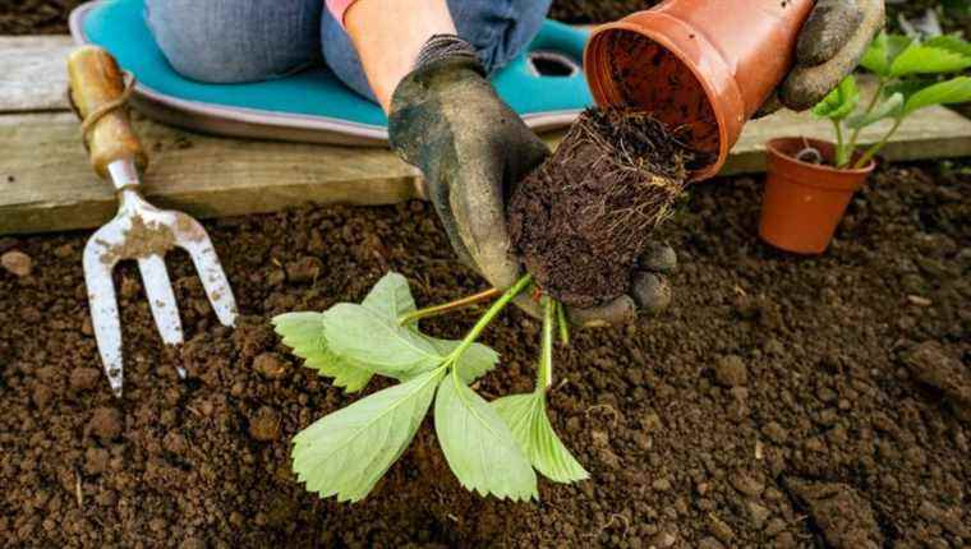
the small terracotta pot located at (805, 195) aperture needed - 92 mm
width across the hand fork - 76 mm
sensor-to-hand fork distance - 760 mm
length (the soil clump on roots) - 114 mm
